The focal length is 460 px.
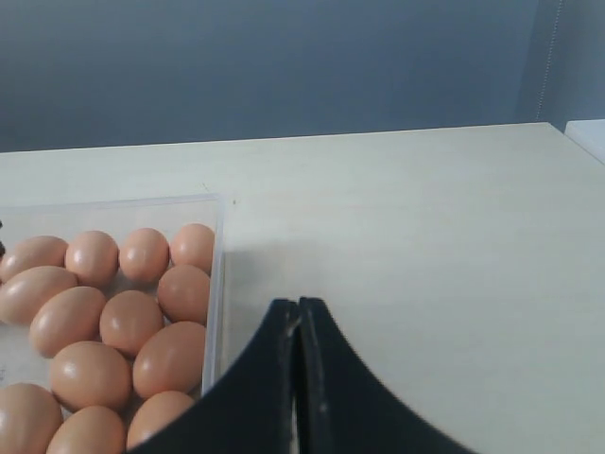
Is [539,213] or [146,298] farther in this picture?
[539,213]

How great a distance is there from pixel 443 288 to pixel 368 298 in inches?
2.38

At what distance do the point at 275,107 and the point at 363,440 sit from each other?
2.961ft

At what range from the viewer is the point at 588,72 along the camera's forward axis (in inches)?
29.27

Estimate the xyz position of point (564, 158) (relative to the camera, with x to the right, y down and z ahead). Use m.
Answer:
(0.299, -0.056, 0.533)

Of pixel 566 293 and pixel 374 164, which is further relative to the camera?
pixel 374 164

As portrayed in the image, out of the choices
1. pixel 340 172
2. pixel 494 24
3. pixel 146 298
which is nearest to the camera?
pixel 146 298

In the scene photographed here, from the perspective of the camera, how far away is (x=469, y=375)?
0.977 ft

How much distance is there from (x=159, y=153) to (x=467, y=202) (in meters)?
0.379

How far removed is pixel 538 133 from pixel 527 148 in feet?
0.166

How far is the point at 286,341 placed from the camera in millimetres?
92

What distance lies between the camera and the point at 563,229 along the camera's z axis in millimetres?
421

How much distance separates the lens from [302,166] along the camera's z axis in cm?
54.8

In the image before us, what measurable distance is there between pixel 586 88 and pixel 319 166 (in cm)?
50.4

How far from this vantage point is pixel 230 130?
37.73 inches

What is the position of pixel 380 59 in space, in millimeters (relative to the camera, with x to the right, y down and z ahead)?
(147, -277, 869)

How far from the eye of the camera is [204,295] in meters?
0.325

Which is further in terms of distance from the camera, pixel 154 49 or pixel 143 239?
pixel 154 49

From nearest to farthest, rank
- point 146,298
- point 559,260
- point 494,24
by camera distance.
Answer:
point 146,298
point 559,260
point 494,24

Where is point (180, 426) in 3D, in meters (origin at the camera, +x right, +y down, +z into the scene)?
(-0.017, 0.030, 0.066)

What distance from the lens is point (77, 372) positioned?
267 mm

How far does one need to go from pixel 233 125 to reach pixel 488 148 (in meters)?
0.542

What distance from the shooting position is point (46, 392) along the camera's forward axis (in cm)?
26.6
